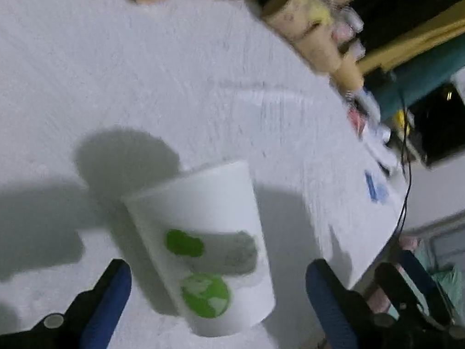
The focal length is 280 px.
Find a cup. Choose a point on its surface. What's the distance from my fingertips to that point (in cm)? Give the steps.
Where the fingertips would meet: pixel (217, 262), depth ~ 13.1 cm
Cup: pixel (198, 224), depth ~ 12.3 cm
Ahead = object depth - fingertip depth = 12.3 - 13.1 = -0.8 cm
Right of the fingertips ~ -0.8 cm
Down from the fingertips ~ -1.9 cm
Distance = sqrt(ahead**2 + right**2 + down**2) = sqrt((-0.8)**2 + (-0.8)**2 + (-1.9)**2) = 2.2 cm
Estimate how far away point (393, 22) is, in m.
0.803
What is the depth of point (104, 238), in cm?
15.1
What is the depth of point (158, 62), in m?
0.227
